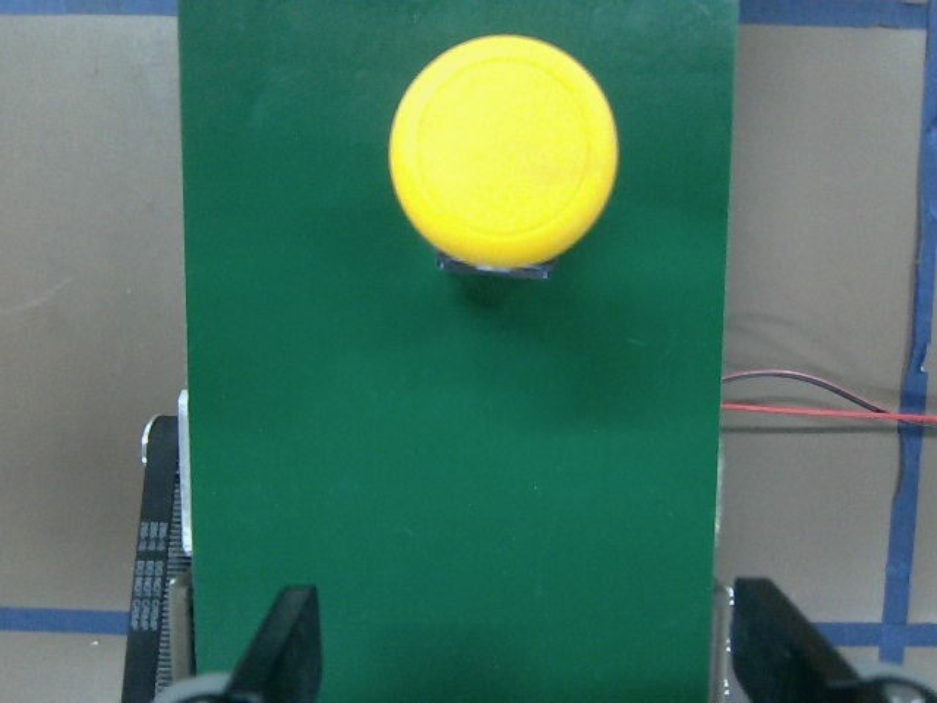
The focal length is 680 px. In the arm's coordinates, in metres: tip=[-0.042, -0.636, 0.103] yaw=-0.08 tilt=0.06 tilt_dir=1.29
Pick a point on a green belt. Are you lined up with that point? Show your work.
Green belt: pixel (441, 485)
Where the gripper would land: (512, 550)
Gap right in the picture ~ -0.019 m
Gap up in the picture ~ 0.020 m
Picture right, in the arm's axes = (cos(yaw), sin(yaw)) = (cos(-0.08), sin(-0.08)) = (0.997, -0.080)
Picture up, in the arm's axes = (-sin(yaw), cos(yaw)) = (0.080, 0.997)
Move = gap right * picture right + gap up * picture up = -0.019 * (0.997, -0.080) + 0.020 * (0.080, 0.997) = (-0.017, 0.021) m
New position = tip + move = (-0.042, -0.636) + (-0.017, 0.021) = (-0.059, -0.615) m
Length of the move = sqrt((-0.017)**2 + 0.021**2) = 0.027 m
Lined up (within 0.02 m)? 0.027 >= 0.02, so no
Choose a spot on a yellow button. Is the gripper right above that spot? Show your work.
Yellow button: pixel (504, 150)
Where the gripper would land: (512, 550)
Gap right in the picture ~ -0.003 m
Gap up in the picture ~ 0.097 m
Picture right, in the arm's axes = (cos(yaw), sin(yaw)) = (cos(-0.08), sin(-0.08)) = (0.997, -0.080)
Picture up, in the arm's axes = (-sin(yaw), cos(yaw)) = (0.080, 0.997)
Move = gap right * picture right + gap up * picture up = -0.003 * (0.997, -0.080) + 0.097 * (0.080, 0.997) = (0.005, 0.097) m
New position = tip + move = (-0.042, -0.636) + (0.005, 0.097) = (-0.037, -0.539) m
Length of the move = sqrt(0.005**2 + 0.097**2) = 0.097 m
Lined up (within 0.02 m)? 0.097 >= 0.02, so no
